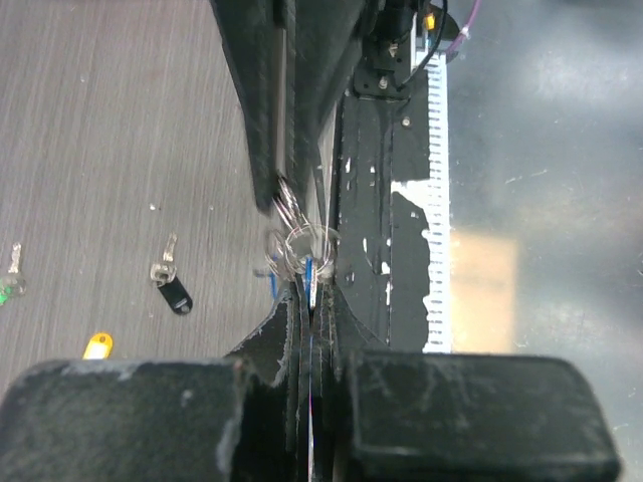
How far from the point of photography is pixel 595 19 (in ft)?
1.730

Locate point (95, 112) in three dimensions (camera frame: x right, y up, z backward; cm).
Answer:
(-25.2, 14.5, -43.4)

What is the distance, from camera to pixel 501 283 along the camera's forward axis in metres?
0.439

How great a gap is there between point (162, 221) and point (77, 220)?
8.6 cm

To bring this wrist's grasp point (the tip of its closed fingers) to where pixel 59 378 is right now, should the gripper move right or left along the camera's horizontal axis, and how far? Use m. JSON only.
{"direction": "left", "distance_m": 0.019}

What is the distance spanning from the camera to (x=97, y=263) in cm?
40.2

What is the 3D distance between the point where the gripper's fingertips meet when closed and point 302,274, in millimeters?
16

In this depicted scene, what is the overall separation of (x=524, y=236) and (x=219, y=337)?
35.8 centimetres

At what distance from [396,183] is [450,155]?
0.078m

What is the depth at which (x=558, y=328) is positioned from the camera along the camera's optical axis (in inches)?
17.12

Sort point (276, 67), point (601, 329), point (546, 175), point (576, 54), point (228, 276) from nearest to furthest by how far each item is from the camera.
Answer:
point (276, 67), point (228, 276), point (601, 329), point (546, 175), point (576, 54)

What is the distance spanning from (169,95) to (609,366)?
579 mm

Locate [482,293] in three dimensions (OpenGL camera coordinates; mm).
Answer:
(177, -56, -435)

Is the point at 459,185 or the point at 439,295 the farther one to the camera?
the point at 459,185

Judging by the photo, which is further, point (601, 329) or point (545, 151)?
point (545, 151)

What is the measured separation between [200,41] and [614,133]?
0.525 m

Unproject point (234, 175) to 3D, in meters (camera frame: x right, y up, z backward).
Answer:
(-0.097, 0.075, -0.436)

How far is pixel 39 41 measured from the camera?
0.444 meters

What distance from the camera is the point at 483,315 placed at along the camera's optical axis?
1.410ft

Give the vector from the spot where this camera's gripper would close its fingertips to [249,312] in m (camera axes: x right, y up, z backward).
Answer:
(-0.072, -0.054, -0.258)

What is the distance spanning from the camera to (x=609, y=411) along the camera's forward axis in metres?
0.422

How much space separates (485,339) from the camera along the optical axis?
42.5cm

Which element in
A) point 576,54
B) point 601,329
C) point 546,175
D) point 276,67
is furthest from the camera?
point 576,54

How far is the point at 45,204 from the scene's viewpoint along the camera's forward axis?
40.8 centimetres

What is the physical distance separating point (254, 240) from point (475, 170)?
0.270 metres

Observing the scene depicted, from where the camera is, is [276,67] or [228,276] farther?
[228,276]

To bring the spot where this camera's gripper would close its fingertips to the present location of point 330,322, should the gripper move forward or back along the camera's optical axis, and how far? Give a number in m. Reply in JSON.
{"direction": "back", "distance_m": 0.051}
